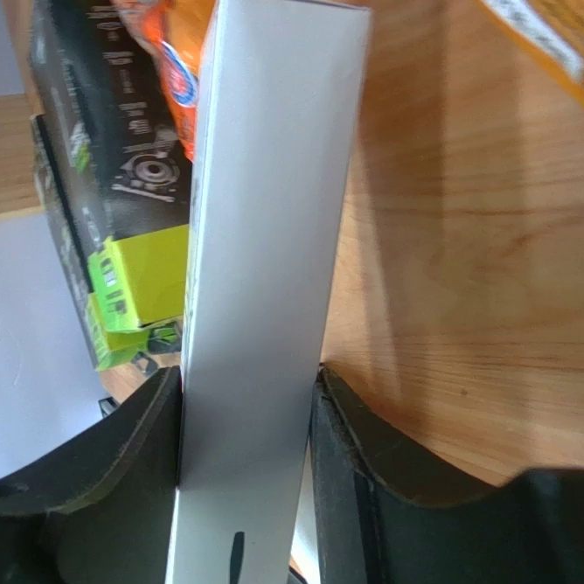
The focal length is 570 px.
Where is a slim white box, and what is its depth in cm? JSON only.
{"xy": [286, 45], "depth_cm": 10.7}
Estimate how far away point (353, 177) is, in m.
0.18
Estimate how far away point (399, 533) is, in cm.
5.3
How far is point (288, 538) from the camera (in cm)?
13.9
